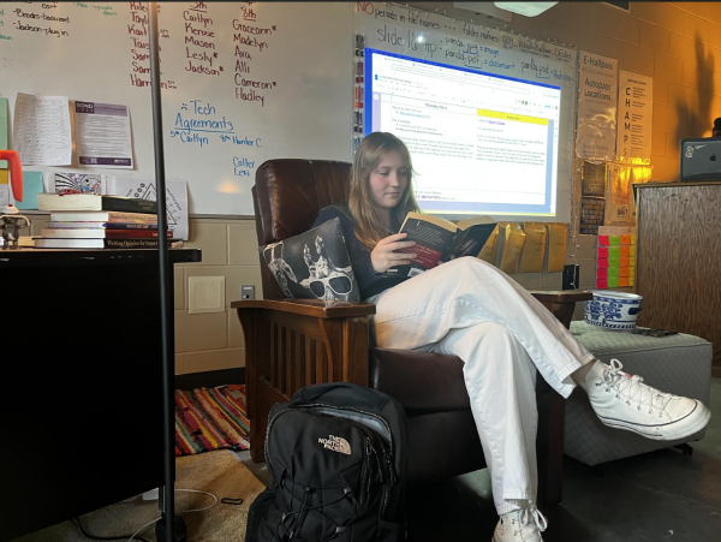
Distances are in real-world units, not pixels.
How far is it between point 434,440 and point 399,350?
21 centimetres

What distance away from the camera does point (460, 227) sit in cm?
141

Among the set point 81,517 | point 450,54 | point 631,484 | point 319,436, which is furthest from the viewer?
point 450,54

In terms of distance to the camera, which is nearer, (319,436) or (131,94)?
(319,436)

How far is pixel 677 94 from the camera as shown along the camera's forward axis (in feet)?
12.5

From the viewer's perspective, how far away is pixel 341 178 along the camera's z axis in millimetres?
1750

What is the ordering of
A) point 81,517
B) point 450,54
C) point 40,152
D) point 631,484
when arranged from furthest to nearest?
point 450,54 → point 40,152 → point 631,484 → point 81,517

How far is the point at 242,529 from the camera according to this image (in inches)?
47.6

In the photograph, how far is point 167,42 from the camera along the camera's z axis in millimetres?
2072

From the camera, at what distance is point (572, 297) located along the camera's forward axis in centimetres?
136

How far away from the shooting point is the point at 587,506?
134cm

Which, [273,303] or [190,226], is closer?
[273,303]

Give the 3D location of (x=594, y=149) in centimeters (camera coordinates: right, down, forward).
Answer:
(147, -76, 341)

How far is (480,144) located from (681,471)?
1.90 meters

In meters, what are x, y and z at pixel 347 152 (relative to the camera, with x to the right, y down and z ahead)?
(-0.06, -0.55, 2.51)

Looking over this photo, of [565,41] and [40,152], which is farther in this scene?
[565,41]

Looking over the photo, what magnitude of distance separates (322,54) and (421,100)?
0.59 m

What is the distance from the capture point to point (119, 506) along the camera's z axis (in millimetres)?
1296

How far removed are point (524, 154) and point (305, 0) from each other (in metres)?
3.11

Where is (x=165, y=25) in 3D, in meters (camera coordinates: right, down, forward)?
(-0.73, -0.92, 2.04)

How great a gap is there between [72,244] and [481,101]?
7.92 ft

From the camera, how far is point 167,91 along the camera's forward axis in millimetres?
2096

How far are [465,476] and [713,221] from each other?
2219 mm
